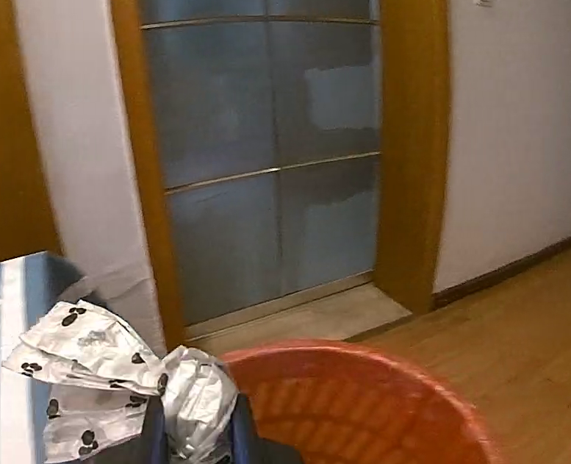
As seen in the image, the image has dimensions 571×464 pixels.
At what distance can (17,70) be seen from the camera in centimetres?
75.9

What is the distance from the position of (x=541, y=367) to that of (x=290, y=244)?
1.038 m

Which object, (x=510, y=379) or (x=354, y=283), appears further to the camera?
(x=354, y=283)

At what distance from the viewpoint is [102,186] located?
953mm

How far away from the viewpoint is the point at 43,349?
0.131m

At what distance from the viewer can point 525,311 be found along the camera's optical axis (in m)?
1.711

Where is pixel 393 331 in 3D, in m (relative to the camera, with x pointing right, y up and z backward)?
(0.406, -0.351, -1.608)

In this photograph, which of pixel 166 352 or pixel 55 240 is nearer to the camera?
pixel 55 240

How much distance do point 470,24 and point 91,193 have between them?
4.363ft

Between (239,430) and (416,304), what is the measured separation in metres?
1.692

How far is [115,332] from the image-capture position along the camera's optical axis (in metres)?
0.137

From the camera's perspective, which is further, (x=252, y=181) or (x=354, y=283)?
(x=354, y=283)

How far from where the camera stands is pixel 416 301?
1685 mm

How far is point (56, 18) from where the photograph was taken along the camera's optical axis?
2.561 ft

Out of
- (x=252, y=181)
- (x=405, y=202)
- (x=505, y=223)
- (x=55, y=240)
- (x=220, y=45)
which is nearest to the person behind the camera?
(x=55, y=240)

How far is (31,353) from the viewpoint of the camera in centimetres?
13.2

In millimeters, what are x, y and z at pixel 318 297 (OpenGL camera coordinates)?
(135, -258, -1797)

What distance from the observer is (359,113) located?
5.246 ft

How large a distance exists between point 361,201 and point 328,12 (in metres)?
0.714

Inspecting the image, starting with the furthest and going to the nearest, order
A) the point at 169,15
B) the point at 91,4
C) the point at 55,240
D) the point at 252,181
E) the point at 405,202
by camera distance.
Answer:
the point at 405,202 → the point at 252,181 → the point at 169,15 → the point at 55,240 → the point at 91,4

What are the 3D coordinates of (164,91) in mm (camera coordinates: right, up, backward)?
(-334, 418, -1243)

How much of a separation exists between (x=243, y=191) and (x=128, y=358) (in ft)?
4.469

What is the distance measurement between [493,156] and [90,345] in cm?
177.2
